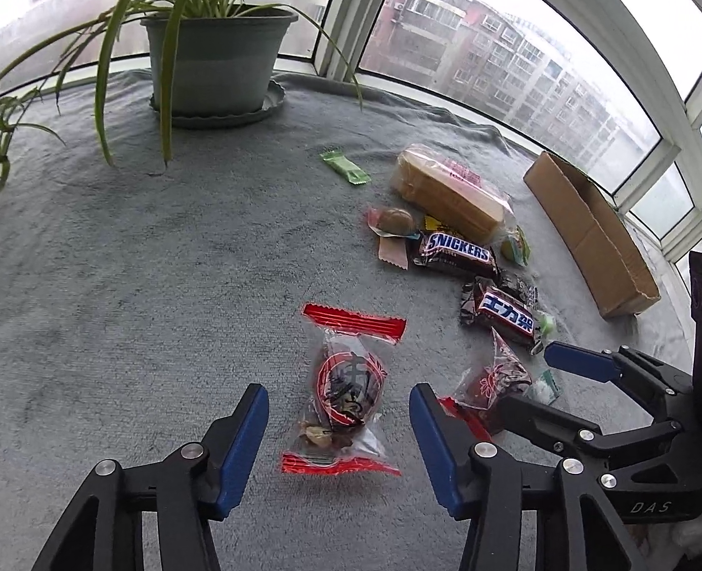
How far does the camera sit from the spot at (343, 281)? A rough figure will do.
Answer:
8 inches
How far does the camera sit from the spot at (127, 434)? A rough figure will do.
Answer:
4 inches
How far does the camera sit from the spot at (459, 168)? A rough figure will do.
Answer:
10 inches
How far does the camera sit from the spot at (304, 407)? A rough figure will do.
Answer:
6 inches
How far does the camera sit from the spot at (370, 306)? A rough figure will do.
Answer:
7 inches
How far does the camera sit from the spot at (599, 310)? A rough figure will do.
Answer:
11 inches
